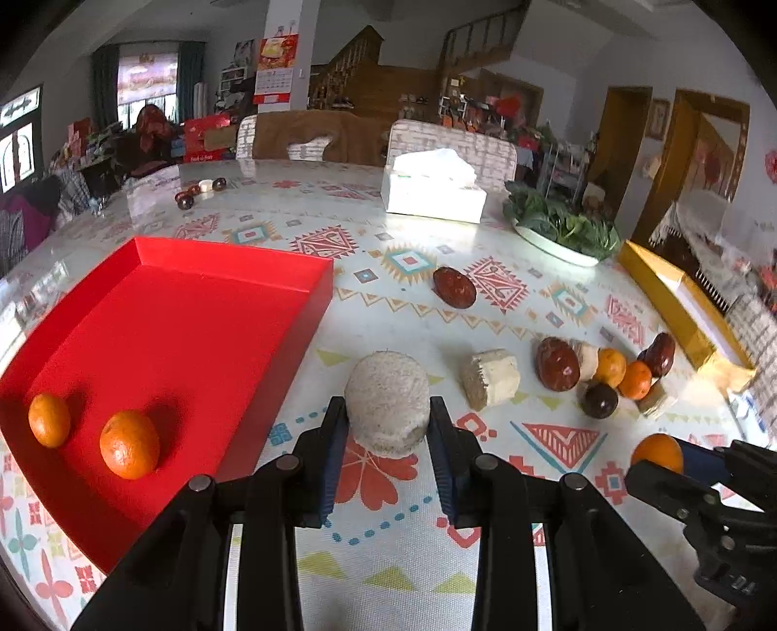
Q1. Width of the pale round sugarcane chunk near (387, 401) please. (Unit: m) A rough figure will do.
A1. 0.03 m

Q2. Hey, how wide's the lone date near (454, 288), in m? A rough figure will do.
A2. roughly 0.03 m

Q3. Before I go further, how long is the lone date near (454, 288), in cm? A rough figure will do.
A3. Maybe 4 cm.

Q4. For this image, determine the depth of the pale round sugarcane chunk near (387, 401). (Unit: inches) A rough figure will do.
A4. Around 4 in.

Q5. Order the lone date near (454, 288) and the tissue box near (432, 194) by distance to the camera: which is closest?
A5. The lone date is in front.

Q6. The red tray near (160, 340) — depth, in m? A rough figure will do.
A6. It's roughly 0.17 m from the lens.

